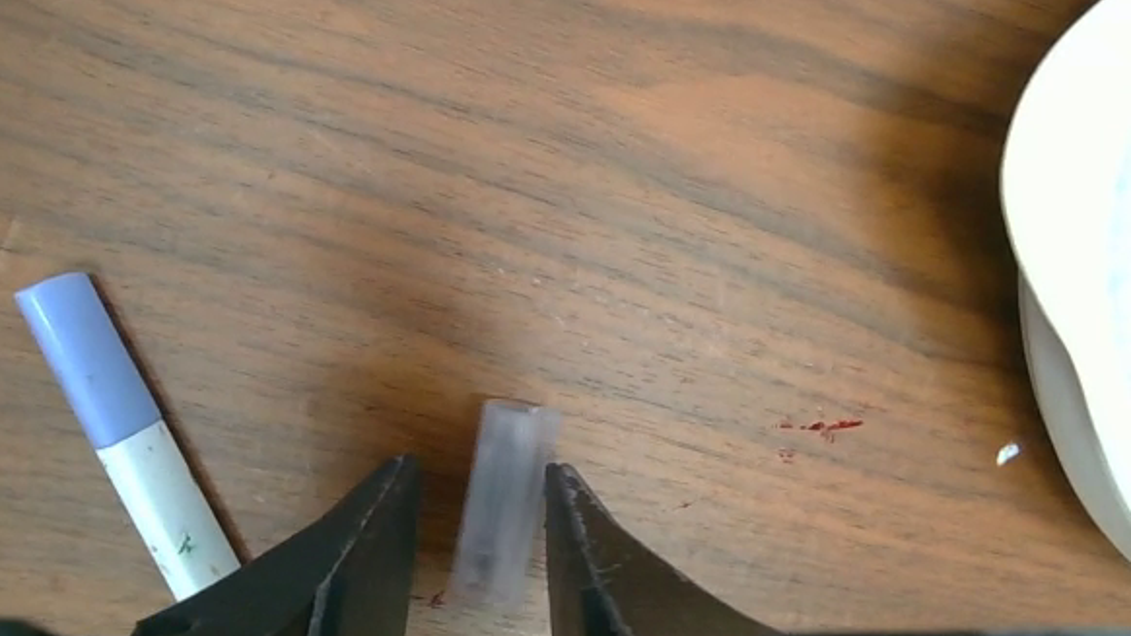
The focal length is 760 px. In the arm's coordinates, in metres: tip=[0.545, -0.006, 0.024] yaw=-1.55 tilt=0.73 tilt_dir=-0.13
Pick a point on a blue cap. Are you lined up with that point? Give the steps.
Blue cap: pixel (113, 405)
Spot straight below the gripper: (477, 470)
Gap right in the image: about -0.065 m
Gap up in the image: about 0.016 m
Image right, in the arm's axes = (cos(yaw), sin(yaw)) = (cos(-1.55), sin(-1.55)) = (0.021, -1.000)
Image up, in the arm's axes = (-sin(yaw), cos(yaw)) = (1.000, 0.021)
Move = gap right * image right + gap up * image up = -0.065 * (0.021, -1.000) + 0.016 * (1.000, 0.021) = (0.015, 0.065) m
Goal = tip + move = (0.545, -0.006) + (0.015, 0.065) = (0.560, 0.059) m
Distance to move = sqrt(0.015^2 + 0.065^2) = 0.067 m
Lined up (within 0.02 m)? 0.067 >= 0.02, so no
